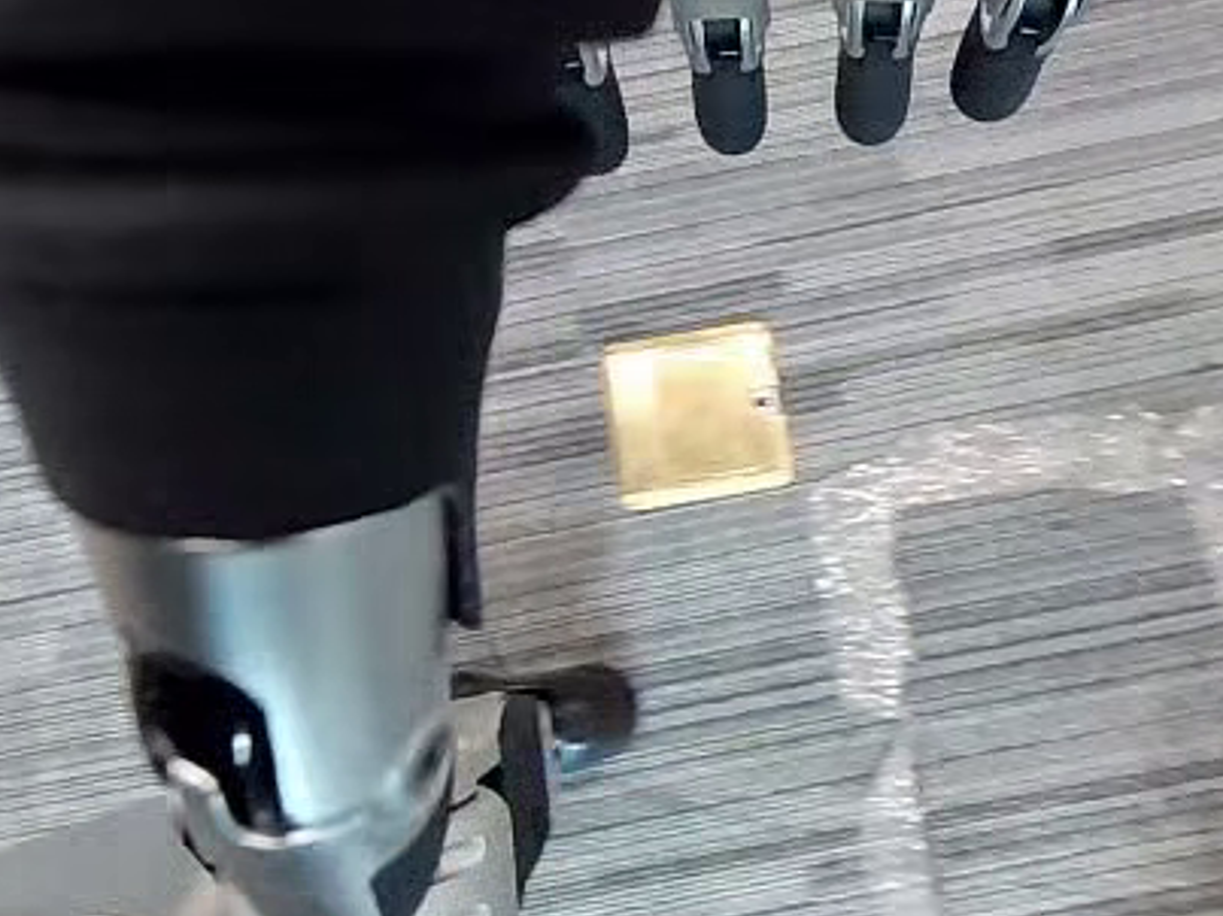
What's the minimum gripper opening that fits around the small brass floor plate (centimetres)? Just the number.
10.9
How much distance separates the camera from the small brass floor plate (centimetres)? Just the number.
58.9
